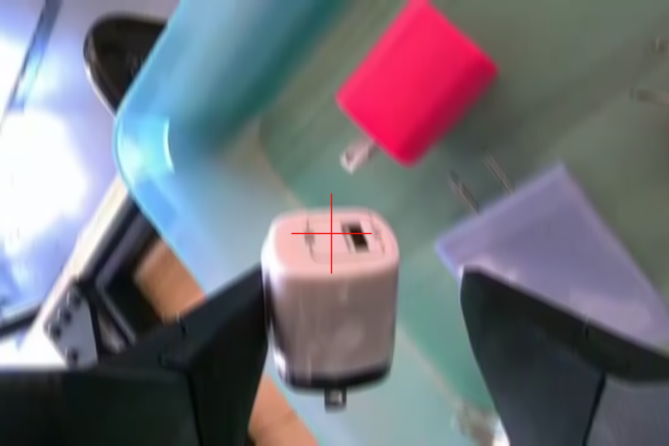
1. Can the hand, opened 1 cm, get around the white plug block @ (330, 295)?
no
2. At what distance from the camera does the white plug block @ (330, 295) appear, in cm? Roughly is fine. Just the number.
8
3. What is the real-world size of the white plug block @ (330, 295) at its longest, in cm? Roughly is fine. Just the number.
4
